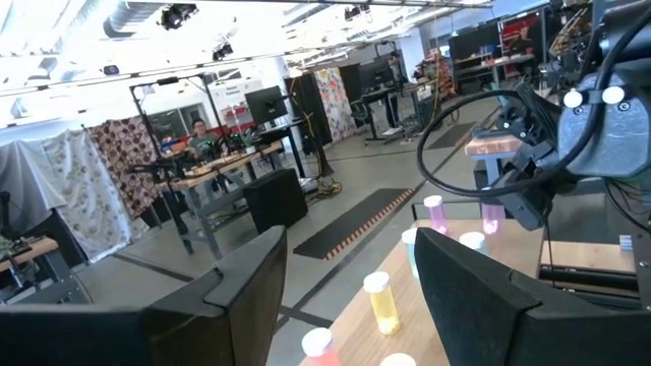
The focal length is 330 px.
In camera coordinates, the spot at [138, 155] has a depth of 3904 millimeters.
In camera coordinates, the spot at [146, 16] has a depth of 3444 millimeters.
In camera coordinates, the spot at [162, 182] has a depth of 3601 millimeters.
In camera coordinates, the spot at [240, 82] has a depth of 4869 millimeters.
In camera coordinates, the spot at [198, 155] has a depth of 3500 millimeters.
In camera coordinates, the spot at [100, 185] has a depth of 3759 millimeters.
